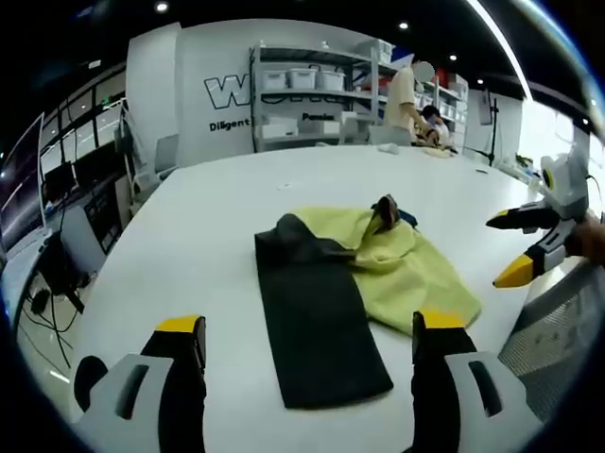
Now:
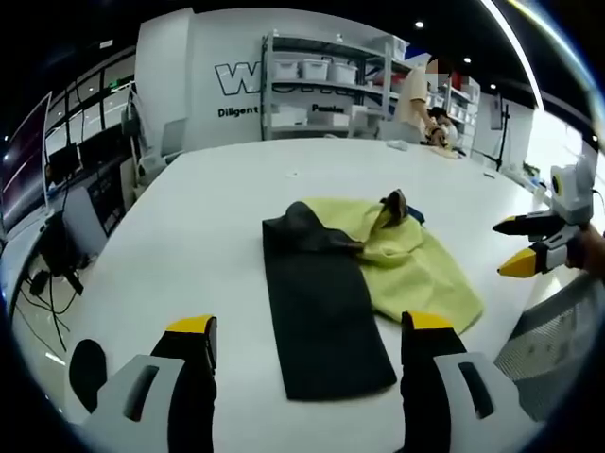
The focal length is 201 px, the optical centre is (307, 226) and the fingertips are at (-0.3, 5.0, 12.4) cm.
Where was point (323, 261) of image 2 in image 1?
[316, 271]
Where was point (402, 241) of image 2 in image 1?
[394, 246]
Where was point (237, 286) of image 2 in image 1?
[231, 298]
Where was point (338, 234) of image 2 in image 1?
[330, 243]
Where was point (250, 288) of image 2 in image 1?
[244, 300]
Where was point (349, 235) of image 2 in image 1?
[340, 243]
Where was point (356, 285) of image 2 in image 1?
[349, 293]
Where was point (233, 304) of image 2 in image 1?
[228, 315]
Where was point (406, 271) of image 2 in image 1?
[399, 275]
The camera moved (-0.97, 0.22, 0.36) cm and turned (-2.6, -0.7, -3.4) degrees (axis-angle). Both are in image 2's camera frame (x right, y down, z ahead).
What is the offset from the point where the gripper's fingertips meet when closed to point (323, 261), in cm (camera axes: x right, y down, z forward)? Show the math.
Same point in image 1: (316, 271)
Lens distortion: small
Corrected for the turn = (316, 271) rotated by (2.6, 0.7, 3.4) degrees = (316, 262)
Disparity in x = 316 - 323 = -7 px, too small to triangulate
Depth by eye ≈ 25.3 cm
Right of the camera = (x - centre x) · depth / focal length = (323 - 307) · 25.3 / 201 = 2.0 cm
Down from the camera = (y - centre y) · depth / focal length = (261 - 226) · 25.3 / 201 = 4.4 cm
From the fingertips = (right, down, depth) - fingertips = (2.0, 4.4, 25.3) - (-0.3, 5.0, 12.4) = (2.3, -0.6, 12.9) cm
Between the fingers? no
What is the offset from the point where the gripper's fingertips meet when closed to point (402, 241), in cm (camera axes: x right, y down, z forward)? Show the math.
Same point in image 1: (394, 246)
Lens distortion: small
Corrected for the turn = (394, 246) rotated by (2.6, 0.7, 3.4) degrees = (395, 242)
Disparity in x = 395 - 402 = -7 px, too small to triangulate
Depth by eye ≈ 29.7 cm
Right of the camera ≈ 15.2 cm
Down from the camera ≈ 2.3 cm
From the fingertips = (right, down, depth) - fingertips = (15.2, 2.3, 29.7) - (-0.3, 5.0, 12.4) = (15.5, -2.7, 17.3) cm
Between the fingers? no
